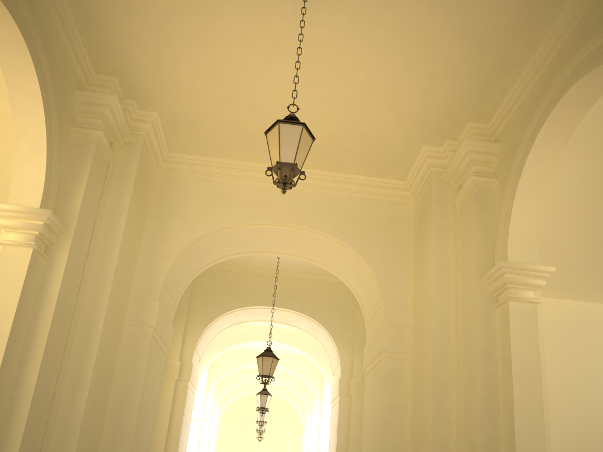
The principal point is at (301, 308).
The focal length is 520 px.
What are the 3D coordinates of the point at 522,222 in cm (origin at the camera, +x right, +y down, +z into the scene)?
(273, -106, 638)

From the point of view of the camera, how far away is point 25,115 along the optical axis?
591cm

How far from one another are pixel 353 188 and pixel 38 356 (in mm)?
5578

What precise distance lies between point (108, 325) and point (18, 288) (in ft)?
4.91

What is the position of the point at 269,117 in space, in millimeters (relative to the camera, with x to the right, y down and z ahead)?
(-477, -2835, 7658)

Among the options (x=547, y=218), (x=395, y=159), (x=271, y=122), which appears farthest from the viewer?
(x=547, y=218)

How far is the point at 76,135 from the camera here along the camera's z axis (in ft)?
22.5

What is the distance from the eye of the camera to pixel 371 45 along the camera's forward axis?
6.25 m

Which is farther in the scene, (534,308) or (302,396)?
(302,396)

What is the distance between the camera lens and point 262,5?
19.2ft

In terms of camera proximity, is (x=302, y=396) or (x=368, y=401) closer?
(x=368, y=401)

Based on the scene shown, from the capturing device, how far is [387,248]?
871 centimetres

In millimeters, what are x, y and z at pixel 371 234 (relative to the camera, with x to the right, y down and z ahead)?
(1195, -1253, 8761)

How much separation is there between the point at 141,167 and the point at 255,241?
2400 mm

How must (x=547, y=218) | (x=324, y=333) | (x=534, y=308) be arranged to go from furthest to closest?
(x=324, y=333), (x=547, y=218), (x=534, y=308)

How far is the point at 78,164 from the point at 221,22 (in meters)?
2.55

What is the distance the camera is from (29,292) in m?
5.98

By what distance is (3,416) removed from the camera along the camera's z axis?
18.6ft

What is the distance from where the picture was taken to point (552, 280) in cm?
1258

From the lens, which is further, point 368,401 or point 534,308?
point 368,401

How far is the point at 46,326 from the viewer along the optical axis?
238 inches

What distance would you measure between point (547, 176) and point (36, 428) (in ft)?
22.1

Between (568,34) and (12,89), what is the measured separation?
6163 millimetres
